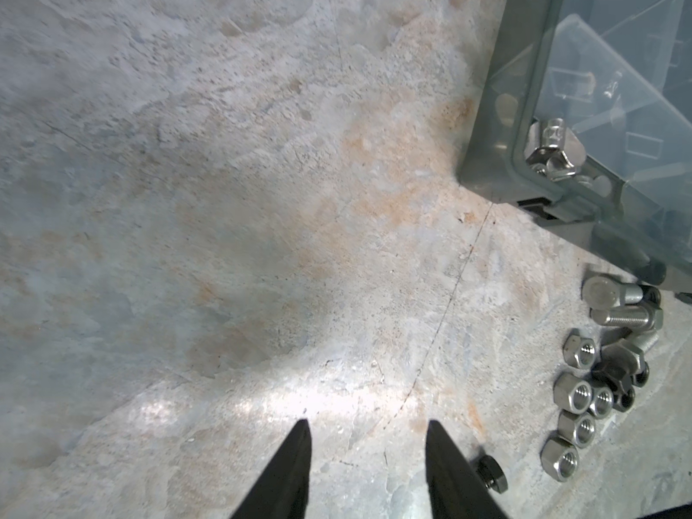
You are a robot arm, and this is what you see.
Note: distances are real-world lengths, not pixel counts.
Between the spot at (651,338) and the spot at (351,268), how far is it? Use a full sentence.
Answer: The segment joining the spot at (351,268) and the spot at (651,338) has a length of 25.3 cm.
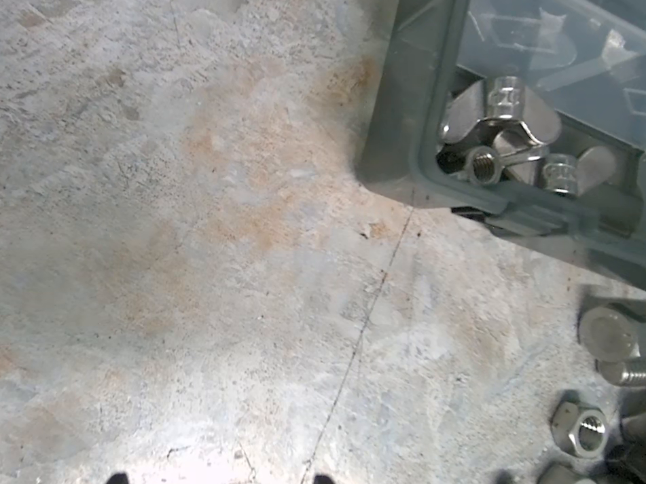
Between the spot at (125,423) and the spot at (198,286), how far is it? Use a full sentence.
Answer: The segment joining the spot at (198,286) and the spot at (125,423) has a length of 5.4 cm.
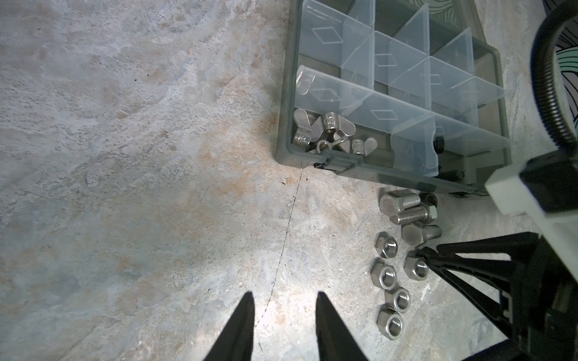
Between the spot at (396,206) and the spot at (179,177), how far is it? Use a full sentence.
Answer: The segment joining the spot at (179,177) and the spot at (396,206) has a length of 22.2 cm.
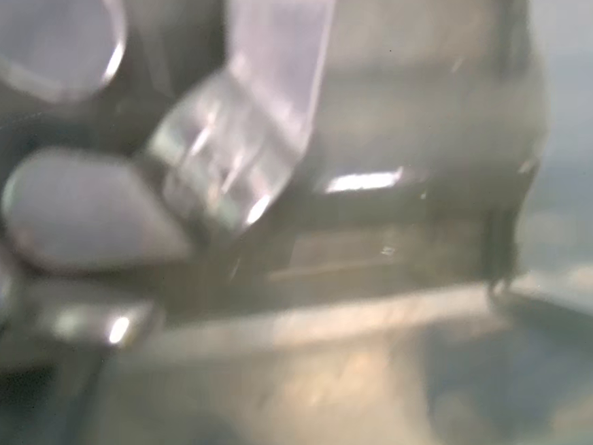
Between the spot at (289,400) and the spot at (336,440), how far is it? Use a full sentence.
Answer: The segment joining the spot at (336,440) and the spot at (289,400) has a length of 1.4 cm.
